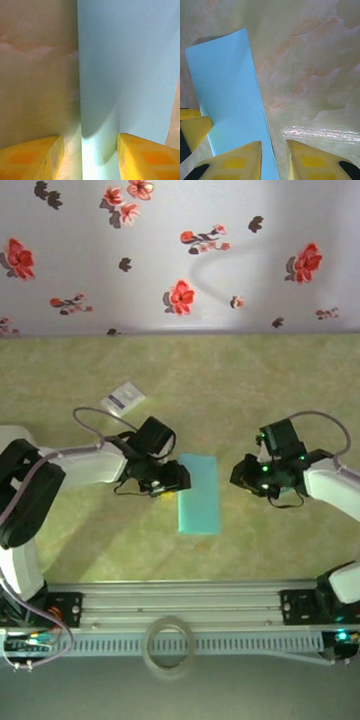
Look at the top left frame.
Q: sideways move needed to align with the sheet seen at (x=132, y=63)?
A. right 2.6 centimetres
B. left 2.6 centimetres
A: A
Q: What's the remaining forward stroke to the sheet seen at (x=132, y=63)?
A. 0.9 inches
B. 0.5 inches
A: A
